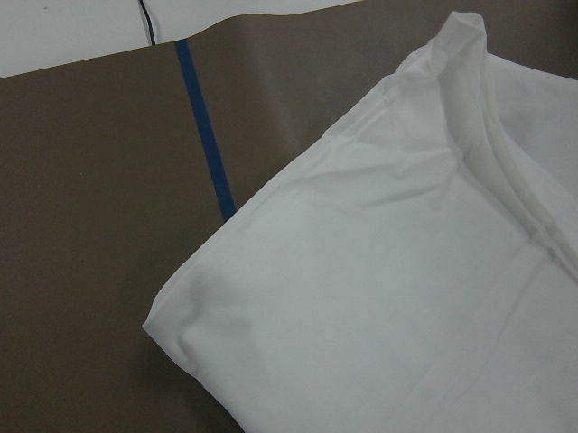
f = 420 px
Operator: Find the depth of the spot at pixel (74,221). No need to be exact.
Robot: 282 mm
Operator: Can you measure the spot at pixel (74,221) to the spot at pixel (205,255)? No need to be exact.
Robot: 103 mm
Operator: Pick the nearer of the spot at pixel (205,255) and the spot at pixel (23,111).
Robot: the spot at pixel (205,255)
Operator: What is the direct line distance between the spot at pixel (67,37) and the spot at pixel (327,396)? No need to be exact.
Robot: 449 mm
Operator: Distance of the spot at pixel (375,303) from the lens? No need to be exact.
Robot: 271 mm
Operator: I want the one farther from the camera, the spot at pixel (104,222) or the spot at pixel (67,37).
Robot: the spot at pixel (67,37)
